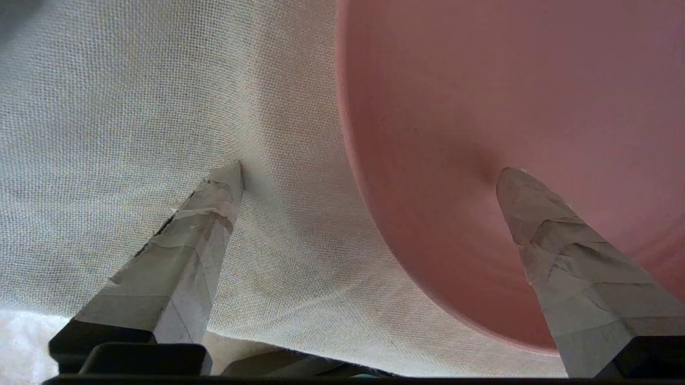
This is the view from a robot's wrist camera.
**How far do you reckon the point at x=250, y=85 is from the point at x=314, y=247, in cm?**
6.0

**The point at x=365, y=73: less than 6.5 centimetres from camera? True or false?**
false

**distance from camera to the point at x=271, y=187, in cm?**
12.1

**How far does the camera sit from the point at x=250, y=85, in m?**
0.113

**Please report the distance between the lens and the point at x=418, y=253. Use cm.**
11.9

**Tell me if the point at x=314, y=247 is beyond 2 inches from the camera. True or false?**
true

